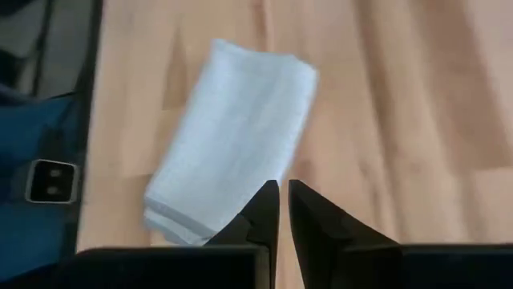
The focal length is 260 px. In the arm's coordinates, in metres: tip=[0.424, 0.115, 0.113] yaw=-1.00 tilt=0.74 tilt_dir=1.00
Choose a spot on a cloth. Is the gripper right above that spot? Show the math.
Cloth: at (230, 152)
Spot straight below the gripper: (323, 208)
Error right in the image ~ -0.080 m
Error up in the image ~ 0.050 m
Image right, in the arm's axes = (cos(yaw), sin(yaw)) = (cos(-1.00), sin(-1.00)) = (0.540, -0.841)
Image up, in the arm's axes = (-sin(yaw), cos(yaw)) = (0.841, 0.540)
Move = error right * image right + error up * image up = -0.080 * (0.540, -0.841) + 0.050 * (0.841, 0.540) = (-0.001, 0.094) m
New position = tip + move = (0.424, 0.115) + (-0.001, 0.094) = (0.423, 0.209) m
Length of the move = sqrt((-0.001)**2 + 0.094**2) = 0.094 m
Lined up (within 0.02 m)? 0.094 >= 0.02, so no
